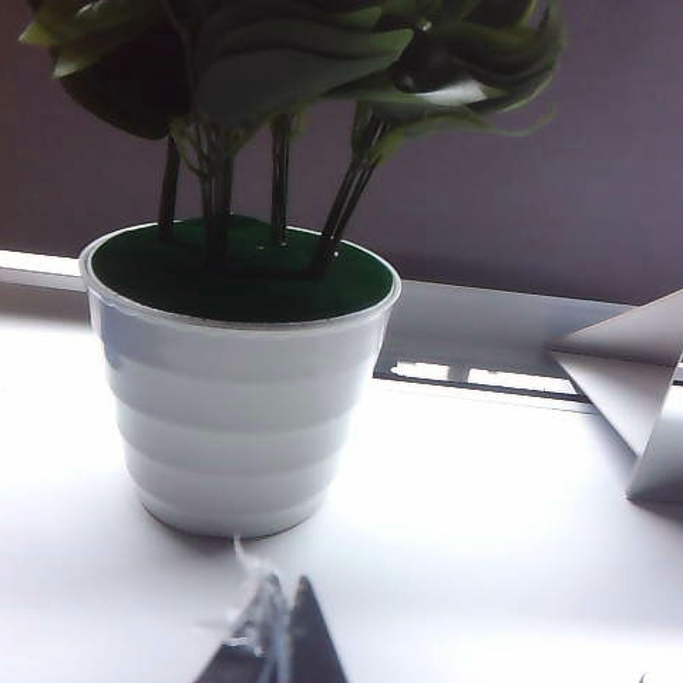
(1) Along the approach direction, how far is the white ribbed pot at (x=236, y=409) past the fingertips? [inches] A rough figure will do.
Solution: Around 7 inches forward.
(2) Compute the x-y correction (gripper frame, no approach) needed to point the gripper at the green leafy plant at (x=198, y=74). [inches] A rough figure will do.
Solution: The sideways and vertical offset from the gripper's axis to the green leafy plant at (x=198, y=74) is 2 inches to the left and 2 inches up.
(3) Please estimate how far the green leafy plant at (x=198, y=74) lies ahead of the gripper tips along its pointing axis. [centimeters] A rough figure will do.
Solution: Approximately 19 centimeters.
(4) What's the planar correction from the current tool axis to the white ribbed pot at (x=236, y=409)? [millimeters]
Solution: The sideways and vertical offset from the gripper's axis to the white ribbed pot at (x=236, y=409) is 42 millimeters to the left and 87 millimeters down.
